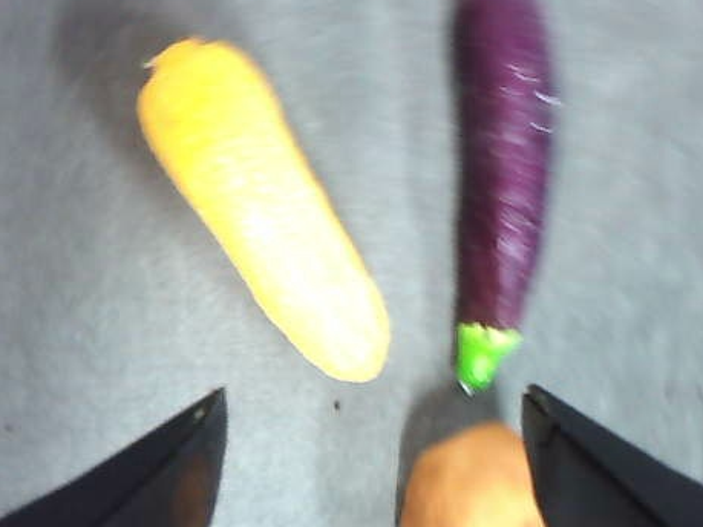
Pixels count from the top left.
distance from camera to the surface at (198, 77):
23.0 cm
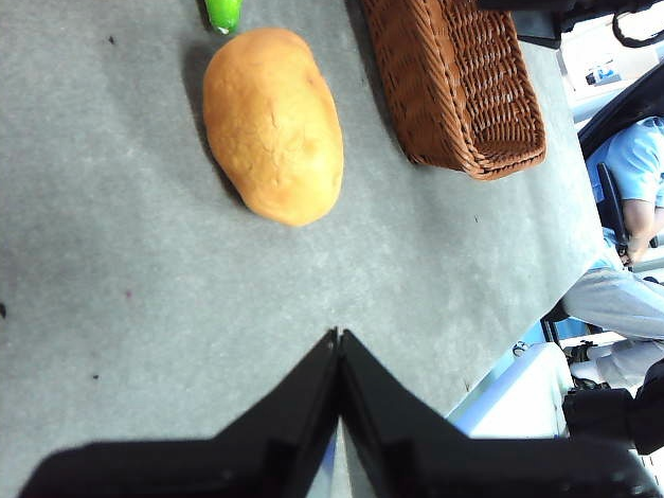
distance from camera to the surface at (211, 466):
5.4 cm
